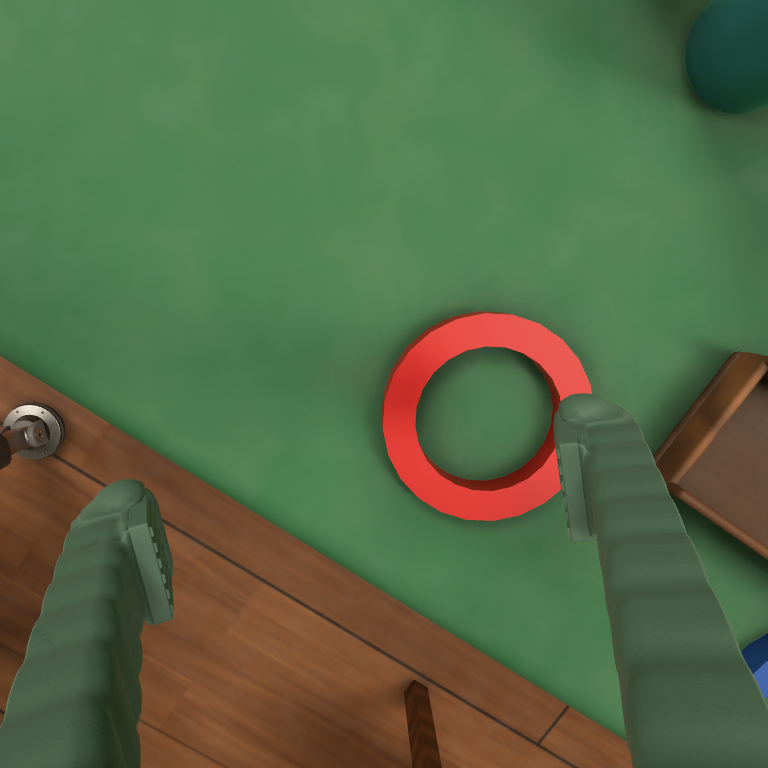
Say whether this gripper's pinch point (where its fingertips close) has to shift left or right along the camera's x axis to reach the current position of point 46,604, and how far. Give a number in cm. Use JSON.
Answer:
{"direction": "left", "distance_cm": 7.2}

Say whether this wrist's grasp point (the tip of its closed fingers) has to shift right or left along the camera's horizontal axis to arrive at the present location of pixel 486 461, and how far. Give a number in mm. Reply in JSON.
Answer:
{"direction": "right", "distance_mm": 62}

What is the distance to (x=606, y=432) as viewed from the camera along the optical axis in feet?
0.648

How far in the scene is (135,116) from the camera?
0.295 metres

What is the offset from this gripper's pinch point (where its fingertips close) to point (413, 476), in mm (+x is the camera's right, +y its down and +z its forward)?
(23, 8, 86)

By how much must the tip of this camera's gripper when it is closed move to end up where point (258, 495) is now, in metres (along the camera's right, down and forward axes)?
(-0.058, 0.021, 0.102)

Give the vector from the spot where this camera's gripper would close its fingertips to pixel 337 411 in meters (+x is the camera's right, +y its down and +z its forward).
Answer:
(-0.016, -0.024, 0.095)

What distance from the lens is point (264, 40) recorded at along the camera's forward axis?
0.959 feet

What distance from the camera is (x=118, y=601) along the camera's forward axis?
0.505 feet

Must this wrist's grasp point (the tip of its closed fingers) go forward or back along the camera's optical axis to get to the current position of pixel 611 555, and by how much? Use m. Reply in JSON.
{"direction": "back", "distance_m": 0.104}

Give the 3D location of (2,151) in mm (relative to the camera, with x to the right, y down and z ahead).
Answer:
(-179, -109, 295)

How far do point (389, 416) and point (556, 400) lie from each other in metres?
0.086

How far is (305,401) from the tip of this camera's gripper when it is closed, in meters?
0.103

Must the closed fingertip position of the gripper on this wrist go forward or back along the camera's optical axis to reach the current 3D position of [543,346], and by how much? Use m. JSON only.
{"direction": "forward", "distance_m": 0.077}

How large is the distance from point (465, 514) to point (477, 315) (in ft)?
0.332

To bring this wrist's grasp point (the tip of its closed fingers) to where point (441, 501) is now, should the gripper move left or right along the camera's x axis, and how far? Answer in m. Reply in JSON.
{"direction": "right", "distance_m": 0.037}

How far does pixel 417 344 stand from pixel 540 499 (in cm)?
10.2

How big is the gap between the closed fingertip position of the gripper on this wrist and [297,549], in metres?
0.950

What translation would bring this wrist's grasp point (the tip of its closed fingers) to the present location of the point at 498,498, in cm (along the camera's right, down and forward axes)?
(6.6, 2.0, 9.0)

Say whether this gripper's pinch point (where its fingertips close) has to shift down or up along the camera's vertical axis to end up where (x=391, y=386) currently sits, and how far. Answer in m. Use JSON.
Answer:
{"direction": "up", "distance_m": 0.037}
